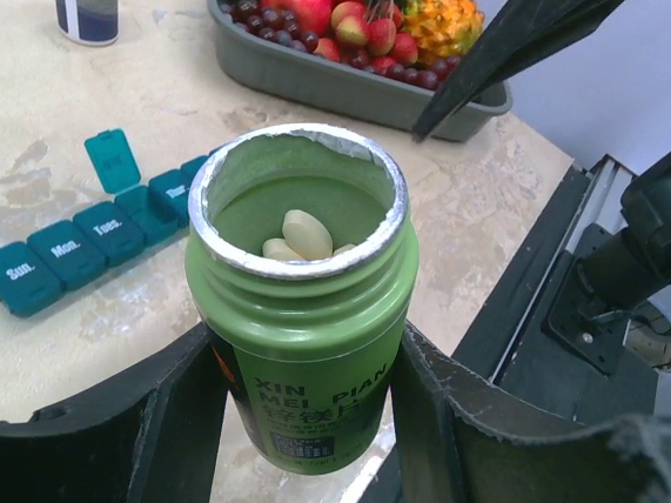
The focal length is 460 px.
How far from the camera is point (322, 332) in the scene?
0.084m

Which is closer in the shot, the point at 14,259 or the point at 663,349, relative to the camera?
the point at 14,259

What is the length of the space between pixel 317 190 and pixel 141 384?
5.7cm

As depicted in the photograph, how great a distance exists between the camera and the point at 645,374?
1.334 feet

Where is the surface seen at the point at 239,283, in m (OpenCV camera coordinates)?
(-0.016, 0.006, 0.078)

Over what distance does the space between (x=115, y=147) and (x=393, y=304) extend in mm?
277

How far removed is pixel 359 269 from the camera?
79mm

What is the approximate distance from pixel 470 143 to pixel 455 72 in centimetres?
44.7

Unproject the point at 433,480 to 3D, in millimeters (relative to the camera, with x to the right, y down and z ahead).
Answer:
(19, 44, 88)

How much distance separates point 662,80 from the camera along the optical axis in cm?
57.8

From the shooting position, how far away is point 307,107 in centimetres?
48.4

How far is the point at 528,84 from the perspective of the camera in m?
0.669

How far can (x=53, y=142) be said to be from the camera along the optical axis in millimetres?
345

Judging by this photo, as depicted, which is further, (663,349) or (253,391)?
(663,349)

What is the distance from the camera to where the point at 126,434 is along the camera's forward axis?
2.80 inches

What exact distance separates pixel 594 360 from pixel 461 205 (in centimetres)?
19.0

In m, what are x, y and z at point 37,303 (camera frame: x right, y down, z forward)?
(-0.169, 0.030, 0.257)

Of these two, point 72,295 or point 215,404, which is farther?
point 72,295

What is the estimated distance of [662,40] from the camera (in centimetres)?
55.9

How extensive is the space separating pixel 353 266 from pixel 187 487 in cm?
6.7

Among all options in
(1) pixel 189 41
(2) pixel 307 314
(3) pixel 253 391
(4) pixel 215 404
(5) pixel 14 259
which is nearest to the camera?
(2) pixel 307 314

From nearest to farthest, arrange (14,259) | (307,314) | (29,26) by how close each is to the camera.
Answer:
(307,314), (14,259), (29,26)

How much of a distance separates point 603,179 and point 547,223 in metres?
0.180
